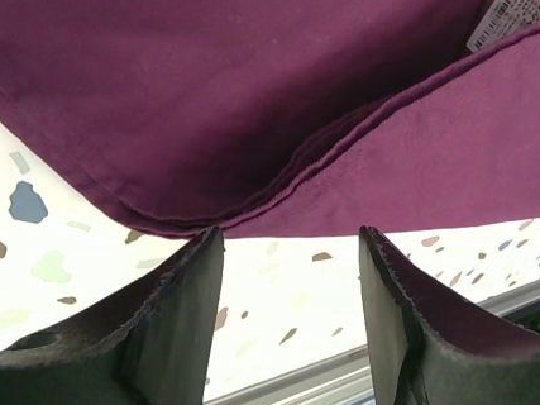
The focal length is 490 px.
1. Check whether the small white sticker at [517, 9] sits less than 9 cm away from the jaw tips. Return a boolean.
false
